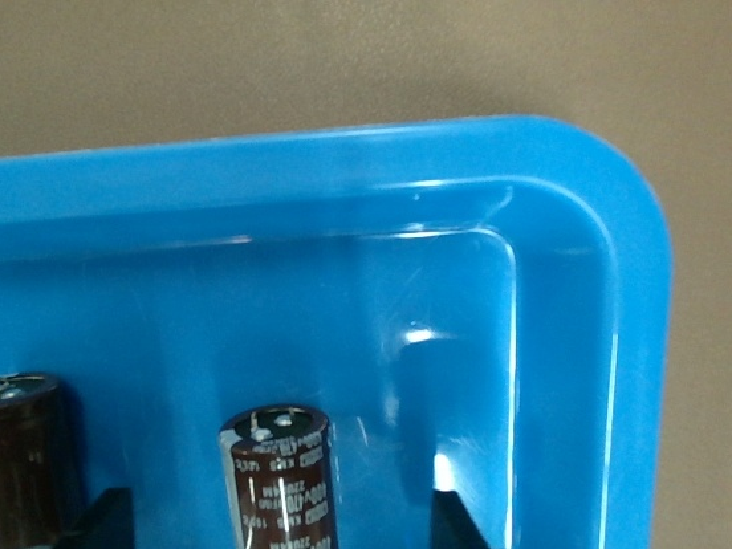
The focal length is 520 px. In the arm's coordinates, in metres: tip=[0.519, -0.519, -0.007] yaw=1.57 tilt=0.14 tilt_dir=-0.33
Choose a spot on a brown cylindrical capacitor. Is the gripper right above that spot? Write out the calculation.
Brown cylindrical capacitor: pixel (280, 505)
Where the gripper would land: (282, 518)
Offset right in the picture ≈ 0.003 m
Offset up in the picture ≈ 0.023 m
Picture right, in the arm's axes = (cos(yaw), sin(yaw)) = (cos(1.57), sin(1.57)) = (0.001, 1.000)
Picture up, in the arm's axes = (-sin(yaw), cos(yaw)) = (-1.000, 0.001)
Move = offset right × picture right + offset up × picture up = 0.003 × (0.001, 1.000) + 0.023 × (-1.000, 0.001) = (-0.023, 0.003) m
Goal = tip + move = (0.519, -0.519) + (-0.023, 0.003) = (0.496, -0.516) m
Length of the move = √((-0.023)² + 0.003²) = 0.023 m
Lined up (within 0.02 m)? 0.023 ≥ 0.02, so no
